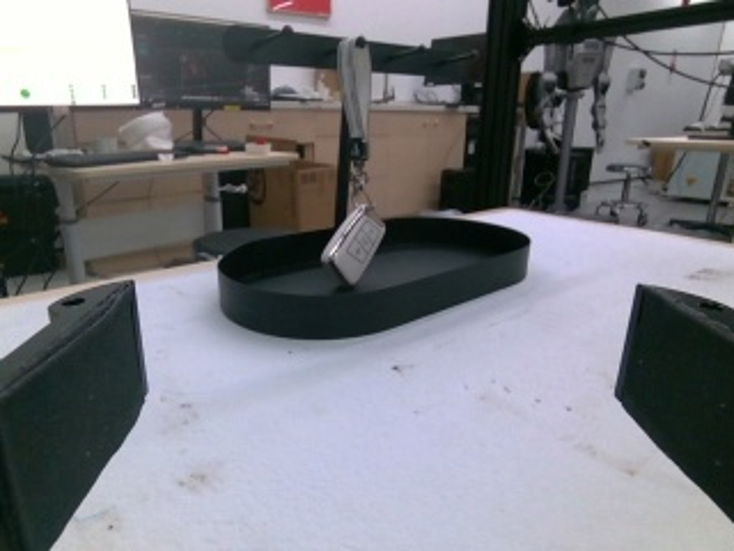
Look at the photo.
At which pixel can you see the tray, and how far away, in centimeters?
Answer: [439, 281], 35 centimetres
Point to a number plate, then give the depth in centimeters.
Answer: I'd need a view that shows the number plate, and this one doesn't.
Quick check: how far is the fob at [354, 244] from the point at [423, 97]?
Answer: approximately 313 centimetres
